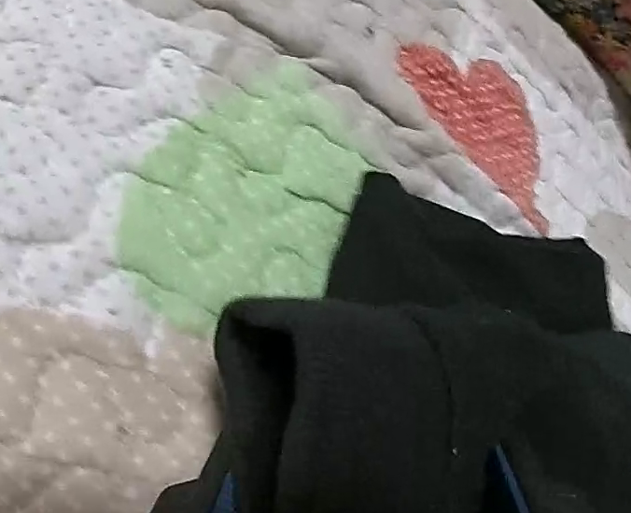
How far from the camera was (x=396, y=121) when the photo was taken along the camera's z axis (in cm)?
19.1

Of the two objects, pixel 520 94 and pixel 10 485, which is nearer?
pixel 10 485

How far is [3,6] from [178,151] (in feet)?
0.217

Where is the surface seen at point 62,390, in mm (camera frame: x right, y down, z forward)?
(-54, 27, 111)

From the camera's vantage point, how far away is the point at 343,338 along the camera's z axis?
12.0 centimetres

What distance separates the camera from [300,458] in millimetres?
105

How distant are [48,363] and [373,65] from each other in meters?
0.142

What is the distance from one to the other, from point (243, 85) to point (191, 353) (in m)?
0.078

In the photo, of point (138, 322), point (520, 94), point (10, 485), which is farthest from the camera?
point (520, 94)

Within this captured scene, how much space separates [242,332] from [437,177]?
100 mm

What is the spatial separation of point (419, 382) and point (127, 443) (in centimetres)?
6.5

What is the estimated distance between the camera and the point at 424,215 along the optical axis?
181 mm

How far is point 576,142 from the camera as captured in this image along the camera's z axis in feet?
0.918

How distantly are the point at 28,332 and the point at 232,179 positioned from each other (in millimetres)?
66

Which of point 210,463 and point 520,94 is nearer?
point 210,463

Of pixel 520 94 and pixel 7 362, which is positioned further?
pixel 520 94

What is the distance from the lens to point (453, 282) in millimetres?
173

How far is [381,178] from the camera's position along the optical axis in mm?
177

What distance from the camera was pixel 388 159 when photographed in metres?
0.187

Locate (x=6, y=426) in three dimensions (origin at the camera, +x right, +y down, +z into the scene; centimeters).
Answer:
(-6.5, 3.4, 10.2)

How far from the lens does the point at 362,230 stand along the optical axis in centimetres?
16.8

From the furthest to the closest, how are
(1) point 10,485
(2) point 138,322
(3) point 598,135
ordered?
(3) point 598,135 → (2) point 138,322 → (1) point 10,485

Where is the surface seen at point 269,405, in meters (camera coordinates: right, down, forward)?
(-0.010, 0.032, 0.123)
